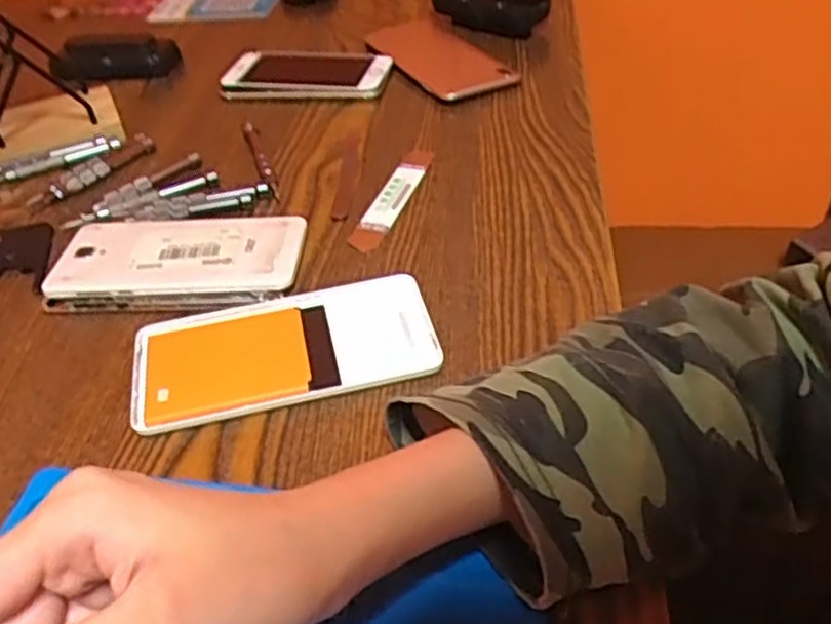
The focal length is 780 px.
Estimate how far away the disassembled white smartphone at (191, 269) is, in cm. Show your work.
Edge pixels: (48, 271), (300, 261)
Physical span parallel to the image plane ≈ 15.0 cm
Span in the image = √((300 - 48)² + (271 - 261)²) = 252 px
Depth = focal length × physical span / span in the image = 780 × 15.0 / 252 = 46.4 cm
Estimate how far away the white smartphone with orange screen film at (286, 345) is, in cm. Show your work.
Edge pixels: (132, 384), (431, 319)
Physical span parallel to the image plane ≈ 15.7 cm
Span in the image = √((431 - 132)² + (384 - 319)²) = 306 px
Depth = focal length × physical span / span in the image = 780 × 15.7 / 306 = 40.0 cm
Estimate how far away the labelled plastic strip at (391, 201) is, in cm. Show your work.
Edge pixels: (425, 151), (357, 250)
Physical span parallel to the image plane ≈ 7.8 cm
Span in the image = √((425 - 357)² + (250 - 151)²) = 120 px
Depth = focal length × physical span / span in the image = 780 × 7.8 / 120 = 50.7 cm
